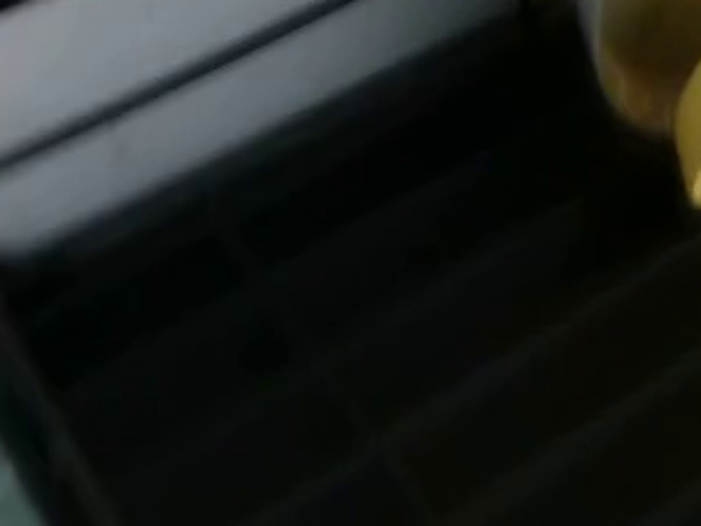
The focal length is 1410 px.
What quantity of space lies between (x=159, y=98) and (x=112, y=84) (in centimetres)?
2.1

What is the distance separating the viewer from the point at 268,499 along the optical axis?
1.371 ft

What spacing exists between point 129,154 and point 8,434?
0.093 metres

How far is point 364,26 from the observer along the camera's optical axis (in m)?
0.469

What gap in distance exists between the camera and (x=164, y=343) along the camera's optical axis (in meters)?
0.452

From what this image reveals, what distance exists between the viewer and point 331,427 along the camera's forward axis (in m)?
0.430

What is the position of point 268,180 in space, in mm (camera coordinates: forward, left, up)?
(489, 28, 28)

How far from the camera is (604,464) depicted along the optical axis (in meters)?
0.417

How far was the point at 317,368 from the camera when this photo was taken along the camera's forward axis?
44.3 cm

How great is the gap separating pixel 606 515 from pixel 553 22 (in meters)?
0.202

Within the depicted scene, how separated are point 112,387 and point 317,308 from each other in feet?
0.220

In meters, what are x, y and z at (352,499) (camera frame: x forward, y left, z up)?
(0.416, -0.001, -0.069)

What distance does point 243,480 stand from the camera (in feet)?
1.384

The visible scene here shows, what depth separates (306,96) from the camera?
0.479 metres

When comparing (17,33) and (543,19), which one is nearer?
(17,33)

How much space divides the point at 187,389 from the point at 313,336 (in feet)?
0.137

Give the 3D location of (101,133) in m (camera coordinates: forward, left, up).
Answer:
(0.435, 0.075, 0.039)

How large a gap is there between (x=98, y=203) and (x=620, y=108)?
16.7 cm

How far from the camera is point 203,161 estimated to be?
0.473 meters
